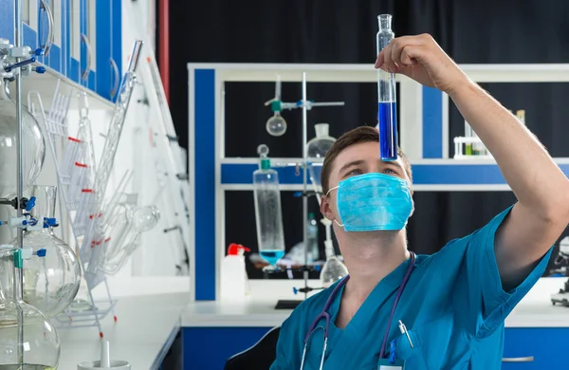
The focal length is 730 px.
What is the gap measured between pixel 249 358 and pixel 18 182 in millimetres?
734

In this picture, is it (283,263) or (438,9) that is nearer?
(283,263)

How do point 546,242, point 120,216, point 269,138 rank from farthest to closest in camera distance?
1. point 269,138
2. point 120,216
3. point 546,242

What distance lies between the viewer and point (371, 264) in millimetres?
1566

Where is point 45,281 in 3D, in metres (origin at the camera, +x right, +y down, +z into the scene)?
(-0.49, 0.20, 1.50)

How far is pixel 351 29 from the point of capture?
5070 millimetres

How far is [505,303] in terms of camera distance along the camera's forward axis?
1280 millimetres

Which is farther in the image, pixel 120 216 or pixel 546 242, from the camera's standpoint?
pixel 120 216

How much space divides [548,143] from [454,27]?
41.3 inches

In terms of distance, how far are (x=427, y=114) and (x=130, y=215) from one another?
1150 mm

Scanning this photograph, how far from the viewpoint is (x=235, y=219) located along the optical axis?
504cm

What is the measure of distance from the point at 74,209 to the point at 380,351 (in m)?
1.16

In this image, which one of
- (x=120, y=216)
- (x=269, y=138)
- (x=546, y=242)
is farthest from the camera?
(x=269, y=138)

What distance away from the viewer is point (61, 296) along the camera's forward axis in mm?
1520

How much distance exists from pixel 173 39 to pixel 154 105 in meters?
0.94

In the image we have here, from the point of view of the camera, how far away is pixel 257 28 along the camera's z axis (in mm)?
5031

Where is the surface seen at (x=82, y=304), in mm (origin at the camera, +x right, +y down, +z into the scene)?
(-676, 397, 2438)

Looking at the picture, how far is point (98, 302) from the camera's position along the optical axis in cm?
268

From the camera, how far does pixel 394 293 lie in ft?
4.97

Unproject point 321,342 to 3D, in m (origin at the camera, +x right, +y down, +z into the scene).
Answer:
(0.08, 0.33, 1.55)

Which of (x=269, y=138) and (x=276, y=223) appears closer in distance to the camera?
(x=276, y=223)

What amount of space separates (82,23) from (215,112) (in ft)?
1.84

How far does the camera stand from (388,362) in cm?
137
